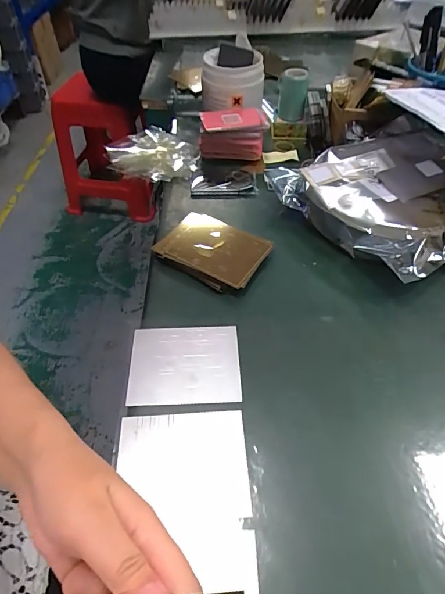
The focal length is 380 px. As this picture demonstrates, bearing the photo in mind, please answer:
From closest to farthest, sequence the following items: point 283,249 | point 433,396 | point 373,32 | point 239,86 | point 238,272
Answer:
point 433,396, point 238,272, point 283,249, point 239,86, point 373,32

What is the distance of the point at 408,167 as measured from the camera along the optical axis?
1.568 feet

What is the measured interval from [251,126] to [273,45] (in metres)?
0.45

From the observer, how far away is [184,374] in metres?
0.35

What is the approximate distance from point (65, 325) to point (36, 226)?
0.61 m

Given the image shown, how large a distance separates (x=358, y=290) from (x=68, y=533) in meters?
0.33

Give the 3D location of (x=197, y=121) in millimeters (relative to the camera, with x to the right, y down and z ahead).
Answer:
(-42, -295, 646)

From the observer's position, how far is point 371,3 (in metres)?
0.83

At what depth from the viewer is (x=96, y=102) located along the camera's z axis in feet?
4.37

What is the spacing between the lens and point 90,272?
1.46 metres

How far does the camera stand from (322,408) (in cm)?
33.5

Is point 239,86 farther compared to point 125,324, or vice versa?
point 125,324

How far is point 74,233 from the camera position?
63.56 inches

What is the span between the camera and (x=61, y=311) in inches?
53.00

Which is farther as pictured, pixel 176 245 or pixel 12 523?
pixel 176 245

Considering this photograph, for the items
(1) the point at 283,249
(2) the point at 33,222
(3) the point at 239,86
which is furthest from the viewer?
(2) the point at 33,222

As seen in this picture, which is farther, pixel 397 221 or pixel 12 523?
pixel 397 221

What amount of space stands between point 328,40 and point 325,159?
545 mm

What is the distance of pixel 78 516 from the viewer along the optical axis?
0.20m

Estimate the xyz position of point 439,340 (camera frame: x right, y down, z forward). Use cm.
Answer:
(21.1, 4.3, 37.3)

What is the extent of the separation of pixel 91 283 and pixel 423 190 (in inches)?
47.41

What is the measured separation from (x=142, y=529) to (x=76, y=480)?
4.4 centimetres

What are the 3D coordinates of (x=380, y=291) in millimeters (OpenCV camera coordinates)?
(168, -6, 407)
